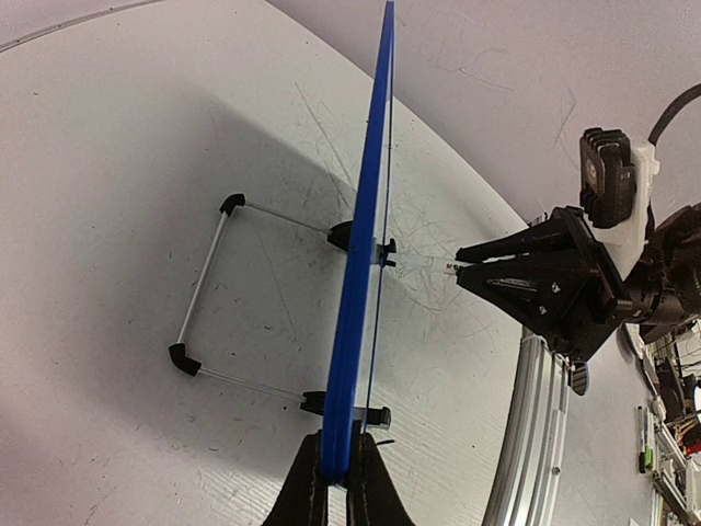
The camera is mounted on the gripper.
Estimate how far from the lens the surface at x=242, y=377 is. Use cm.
Looks like 25.2 centimetres.
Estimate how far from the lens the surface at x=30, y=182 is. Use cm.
Looks like 22.4 centimetres.
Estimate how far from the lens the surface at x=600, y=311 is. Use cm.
Looks like 19.2 centimetres.
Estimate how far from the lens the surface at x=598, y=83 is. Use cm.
Looks like 45.8 centimetres.
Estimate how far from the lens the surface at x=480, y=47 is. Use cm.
Looks like 51.4 centimetres.
